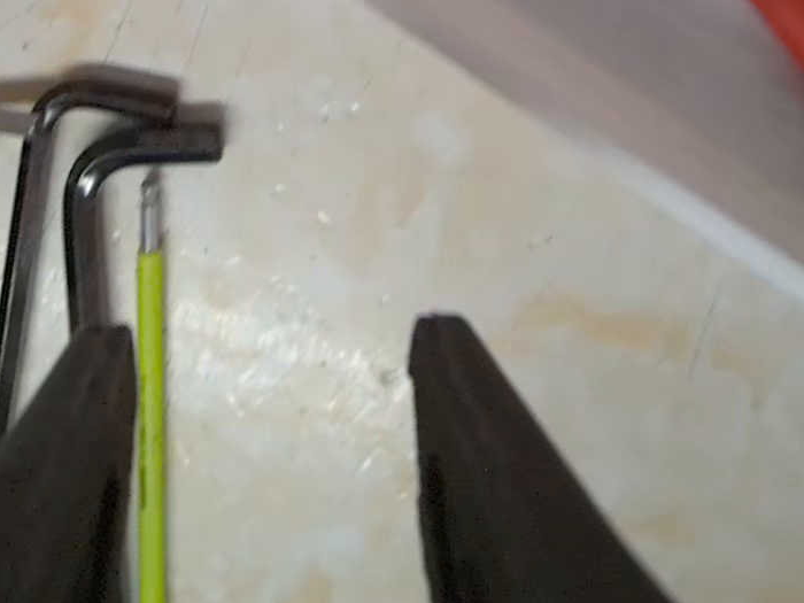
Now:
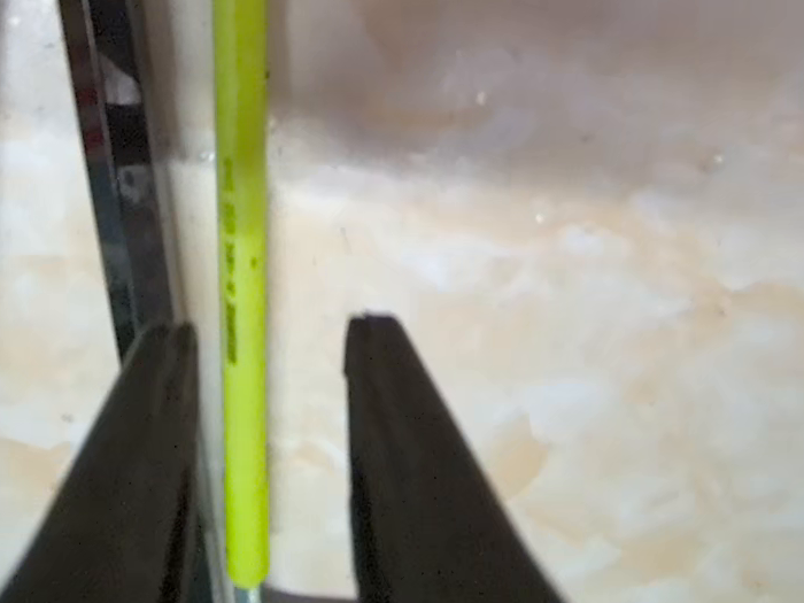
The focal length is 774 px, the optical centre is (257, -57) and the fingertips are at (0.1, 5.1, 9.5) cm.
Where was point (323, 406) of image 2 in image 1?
[196, 552]
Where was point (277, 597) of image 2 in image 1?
out of view
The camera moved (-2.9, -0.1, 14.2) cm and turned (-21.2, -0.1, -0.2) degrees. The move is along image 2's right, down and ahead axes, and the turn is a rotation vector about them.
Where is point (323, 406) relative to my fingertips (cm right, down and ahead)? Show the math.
Same point in image 1: (196, 552)
Lens distortion: small, but non-square pixels can throw off triangulation
Depth by eye: about 13.5 cm
Right of the camera: about 1.1 cm
Down from the camera: about 7.5 cm
Offset = (right, down, depth) - fingertips = (1.1, 7.5, 13.5) - (0.1, 5.1, 9.5) = (1.0, 2.4, 4.0) cm
Between the fingers? no
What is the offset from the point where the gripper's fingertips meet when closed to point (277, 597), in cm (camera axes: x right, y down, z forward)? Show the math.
Same point in image 1: out of view, so can't triangulate
Depth by eye: about 15.4 cm
Right of the camera: about 0.4 cm
Down from the camera: about 12.2 cm
Offset = (right, down, depth) - fingertips = (0.4, 12.2, 15.4) - (0.1, 5.1, 9.5) = (0.3, 7.1, 5.9) cm
Between the fingers? no
